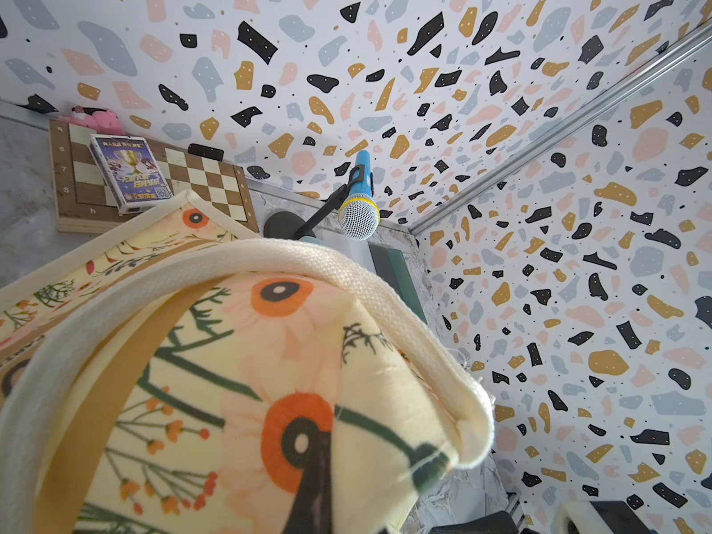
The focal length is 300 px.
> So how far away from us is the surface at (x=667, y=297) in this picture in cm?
about 64.9 cm
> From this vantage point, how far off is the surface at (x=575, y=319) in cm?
about 73.3 cm
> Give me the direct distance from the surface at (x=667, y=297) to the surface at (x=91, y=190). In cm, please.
about 100.2 cm
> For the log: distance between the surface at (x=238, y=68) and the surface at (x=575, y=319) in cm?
about 83.8 cm
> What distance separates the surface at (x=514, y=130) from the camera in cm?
about 71.7 cm
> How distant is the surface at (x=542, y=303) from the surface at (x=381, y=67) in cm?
about 64.1 cm
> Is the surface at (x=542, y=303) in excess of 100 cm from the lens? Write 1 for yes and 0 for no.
0
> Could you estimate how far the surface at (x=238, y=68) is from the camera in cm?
about 40.4 cm
